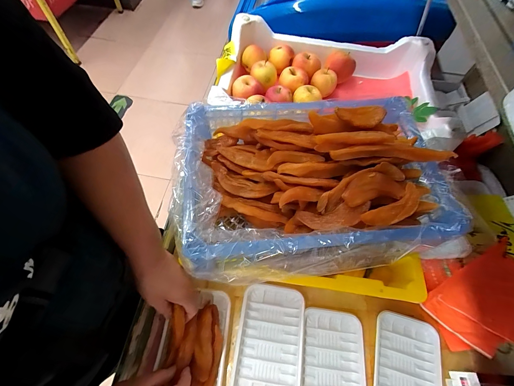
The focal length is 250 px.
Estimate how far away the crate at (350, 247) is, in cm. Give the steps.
Opposite edges: (171, 220), (468, 211)
Real size ≈ 47.8 cm
Apparent size = √((468 - 171)² + (220 - 211)²) = 297 px
Depth = focal length · real size / apparent size = 250 · 47.8 / 297 = 40.2 cm
